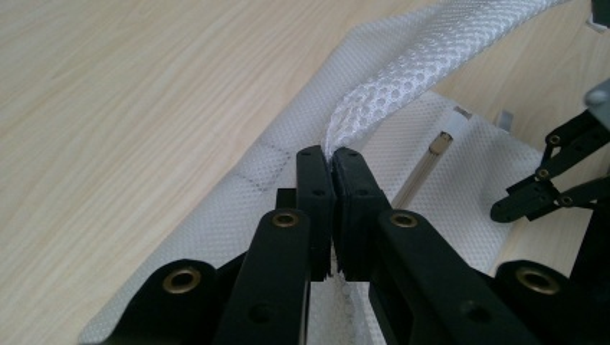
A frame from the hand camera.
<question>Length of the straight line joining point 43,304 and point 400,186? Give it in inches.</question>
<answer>around 10.3 in</answer>
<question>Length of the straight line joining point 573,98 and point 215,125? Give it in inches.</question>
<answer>around 13.0 in</answer>
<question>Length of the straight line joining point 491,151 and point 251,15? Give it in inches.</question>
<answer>around 10.0 in</answer>
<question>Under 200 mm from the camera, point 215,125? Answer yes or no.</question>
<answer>no</answer>
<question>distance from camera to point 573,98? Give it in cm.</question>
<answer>around 29.1 cm</answer>
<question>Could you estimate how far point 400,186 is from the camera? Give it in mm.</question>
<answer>around 246 mm</answer>
